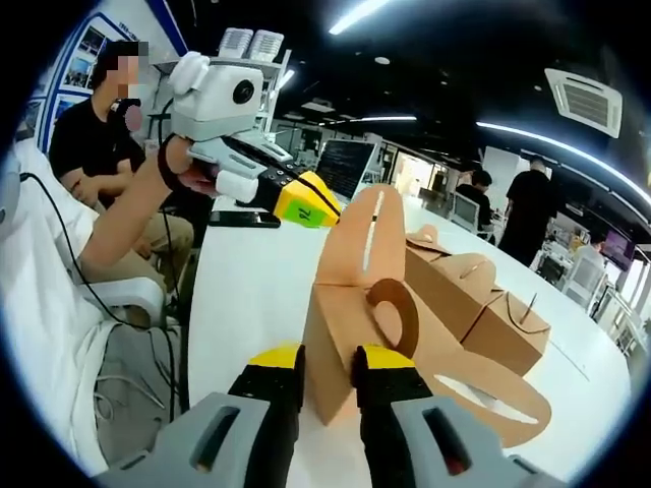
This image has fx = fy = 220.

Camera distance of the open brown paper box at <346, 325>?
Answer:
Roughly 0.131m.
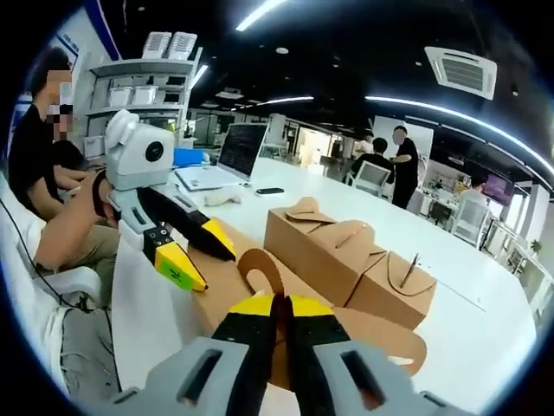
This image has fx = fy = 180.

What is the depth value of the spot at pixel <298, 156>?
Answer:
Maybe 5.448m.
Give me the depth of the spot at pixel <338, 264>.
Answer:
About 0.208m from the camera.
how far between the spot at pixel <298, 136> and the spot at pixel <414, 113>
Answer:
Around 3.582m, point to point.
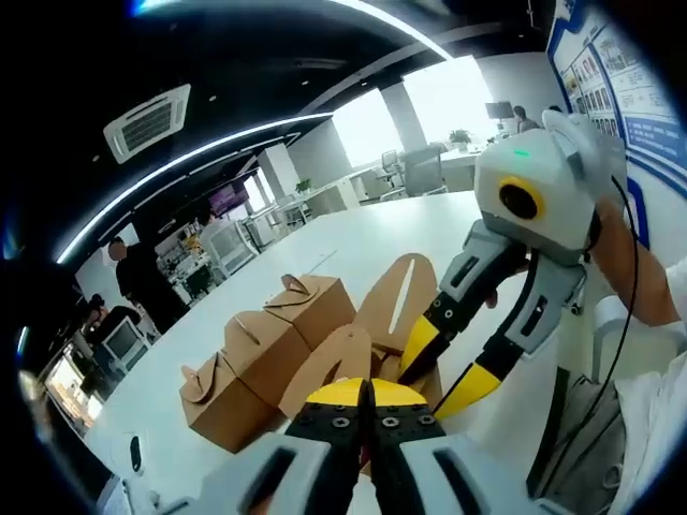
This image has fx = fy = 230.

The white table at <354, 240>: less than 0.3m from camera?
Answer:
no
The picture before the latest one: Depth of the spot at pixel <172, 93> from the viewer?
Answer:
Around 2.465m.
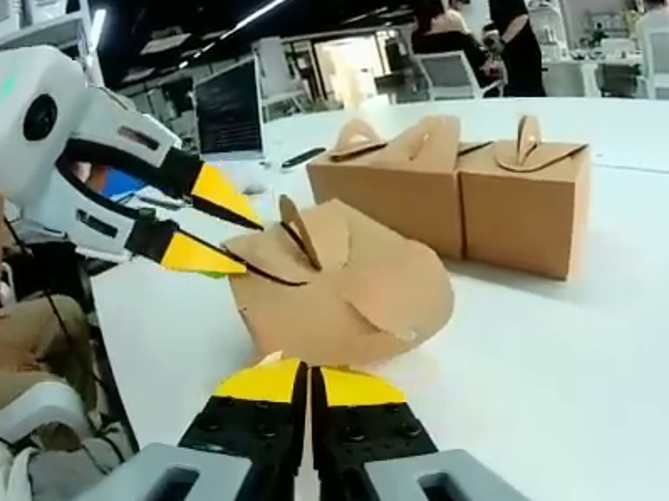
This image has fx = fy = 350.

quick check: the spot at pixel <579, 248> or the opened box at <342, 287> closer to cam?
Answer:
The opened box at <342, 287> sits closer.
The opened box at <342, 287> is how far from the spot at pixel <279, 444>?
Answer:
Roughly 0.108m in a straight line.
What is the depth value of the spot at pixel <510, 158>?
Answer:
Around 0.247m.
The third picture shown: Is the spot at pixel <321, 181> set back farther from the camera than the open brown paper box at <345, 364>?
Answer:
yes
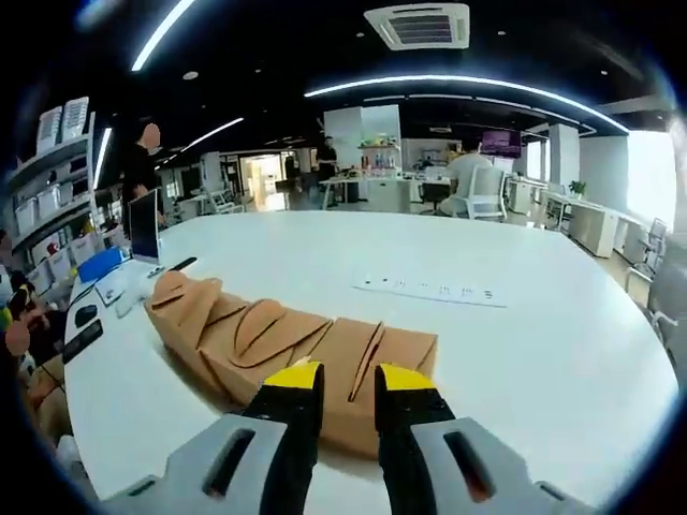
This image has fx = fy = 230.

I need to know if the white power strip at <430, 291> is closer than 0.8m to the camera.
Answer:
yes
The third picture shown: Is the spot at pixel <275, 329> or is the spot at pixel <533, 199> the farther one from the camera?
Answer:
The spot at pixel <275, 329> is farther.
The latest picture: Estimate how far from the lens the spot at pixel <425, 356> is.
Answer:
0.151m from the camera.
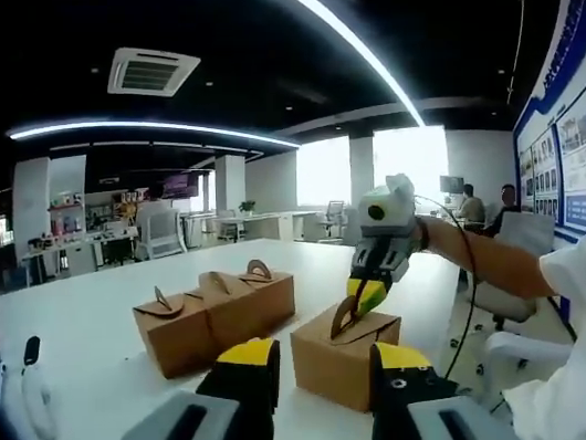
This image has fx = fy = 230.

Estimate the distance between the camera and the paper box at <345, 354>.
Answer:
About 0.188m.
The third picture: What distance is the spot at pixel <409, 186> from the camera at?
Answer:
Roughly 2.132m from the viewpoint.
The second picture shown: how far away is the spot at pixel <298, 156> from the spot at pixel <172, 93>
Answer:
They're about 3.984m apart.
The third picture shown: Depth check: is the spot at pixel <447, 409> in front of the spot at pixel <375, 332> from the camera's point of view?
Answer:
yes
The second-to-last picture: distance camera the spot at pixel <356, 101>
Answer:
4.200m or so.
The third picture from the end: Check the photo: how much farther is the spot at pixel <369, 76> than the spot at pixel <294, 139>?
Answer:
About 4.018m further away.
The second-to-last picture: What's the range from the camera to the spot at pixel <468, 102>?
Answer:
3.597m or so.
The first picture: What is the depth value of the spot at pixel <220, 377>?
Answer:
It's roughly 0.144m from the lens.
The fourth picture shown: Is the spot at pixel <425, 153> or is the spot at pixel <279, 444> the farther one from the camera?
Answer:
Probably the spot at pixel <425, 153>.
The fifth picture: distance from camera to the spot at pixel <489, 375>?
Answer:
0.204m from the camera.
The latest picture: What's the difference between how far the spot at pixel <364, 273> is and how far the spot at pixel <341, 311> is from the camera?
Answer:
My estimate is 0.046m.
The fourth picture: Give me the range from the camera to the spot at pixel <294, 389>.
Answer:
Roughly 0.095m from the viewpoint.
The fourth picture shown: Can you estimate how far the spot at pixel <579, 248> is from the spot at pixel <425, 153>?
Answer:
Around 0.161m.
